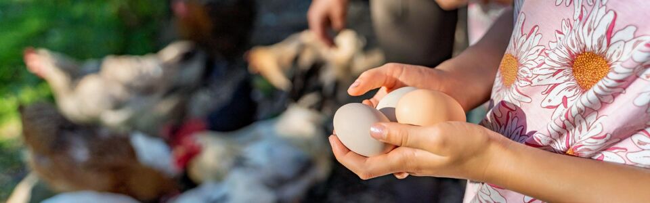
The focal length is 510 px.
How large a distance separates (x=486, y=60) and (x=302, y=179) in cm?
68

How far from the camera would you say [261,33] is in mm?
1507

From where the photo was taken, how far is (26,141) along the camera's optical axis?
1.04 meters

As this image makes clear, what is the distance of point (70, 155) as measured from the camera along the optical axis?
3.48 feet

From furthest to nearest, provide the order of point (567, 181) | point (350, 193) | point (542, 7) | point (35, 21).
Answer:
1. point (350, 193)
2. point (35, 21)
3. point (542, 7)
4. point (567, 181)

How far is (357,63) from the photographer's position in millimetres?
1494

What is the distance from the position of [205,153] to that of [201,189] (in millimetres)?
95

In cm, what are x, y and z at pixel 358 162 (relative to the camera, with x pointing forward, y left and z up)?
(59, -4, -7)

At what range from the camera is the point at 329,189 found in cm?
130

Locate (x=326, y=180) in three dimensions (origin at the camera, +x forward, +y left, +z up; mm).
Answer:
(1313, -4, -205)

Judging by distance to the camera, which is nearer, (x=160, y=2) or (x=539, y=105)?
(x=539, y=105)

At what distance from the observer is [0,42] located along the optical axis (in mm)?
1029

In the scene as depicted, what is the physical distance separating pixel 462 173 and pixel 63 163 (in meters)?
0.88

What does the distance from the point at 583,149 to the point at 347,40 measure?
1.05 metres

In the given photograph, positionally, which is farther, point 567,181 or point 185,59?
point 185,59

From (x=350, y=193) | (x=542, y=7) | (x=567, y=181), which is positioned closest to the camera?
(x=567, y=181)

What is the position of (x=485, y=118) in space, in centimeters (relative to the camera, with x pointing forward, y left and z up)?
(63, -20, -2)

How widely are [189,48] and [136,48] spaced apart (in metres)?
0.14

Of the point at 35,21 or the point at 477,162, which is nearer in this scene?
the point at 477,162

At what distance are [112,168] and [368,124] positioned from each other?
740mm

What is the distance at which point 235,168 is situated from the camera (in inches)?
47.1

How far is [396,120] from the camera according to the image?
2.03 ft

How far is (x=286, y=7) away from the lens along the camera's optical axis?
157 centimetres
